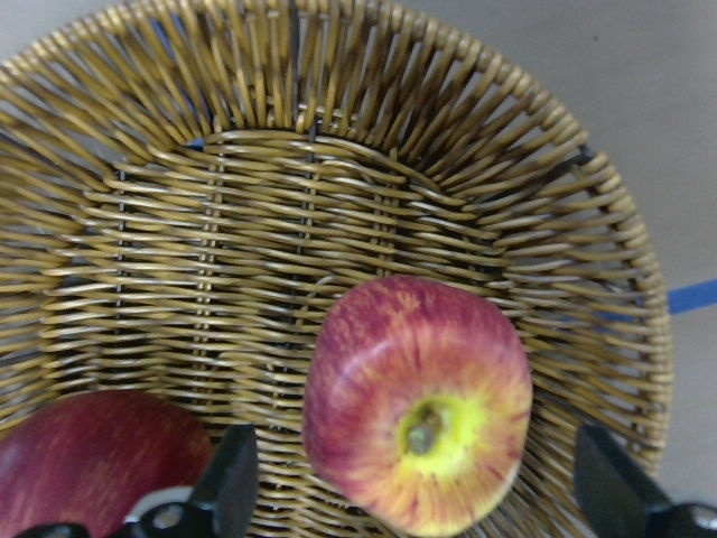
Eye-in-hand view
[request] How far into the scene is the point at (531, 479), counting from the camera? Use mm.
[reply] 218 mm.
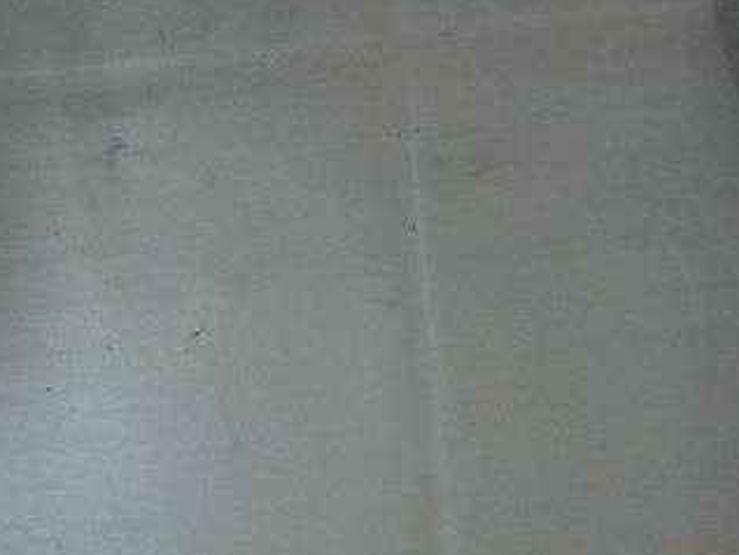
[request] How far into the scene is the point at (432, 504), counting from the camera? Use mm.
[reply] 465 mm.
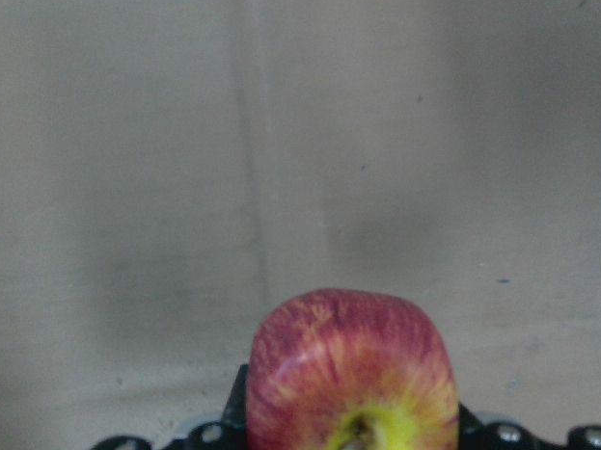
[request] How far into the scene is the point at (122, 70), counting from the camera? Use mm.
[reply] 238 mm.
